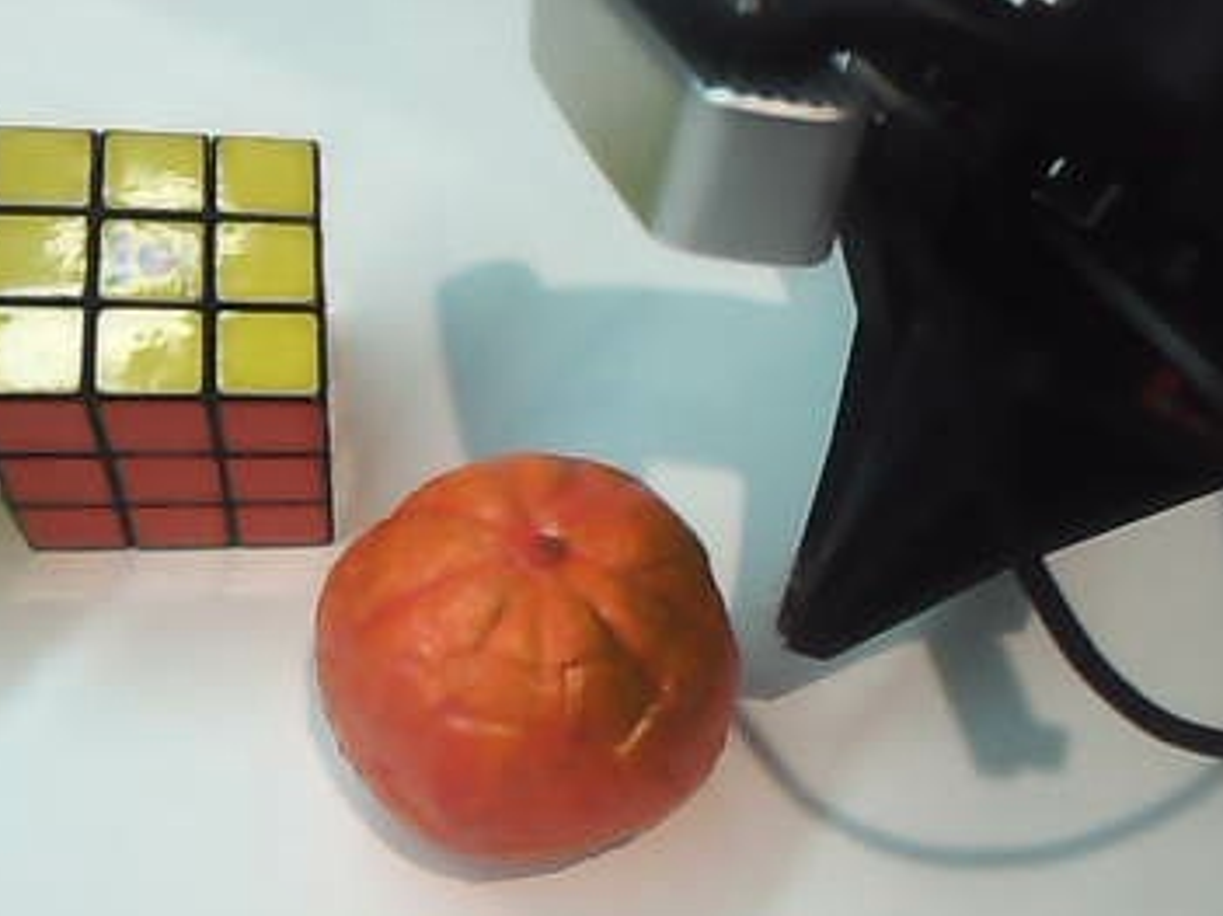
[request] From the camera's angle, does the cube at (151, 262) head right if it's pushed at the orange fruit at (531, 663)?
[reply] yes
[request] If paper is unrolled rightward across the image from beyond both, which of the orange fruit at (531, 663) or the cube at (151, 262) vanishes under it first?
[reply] the cube
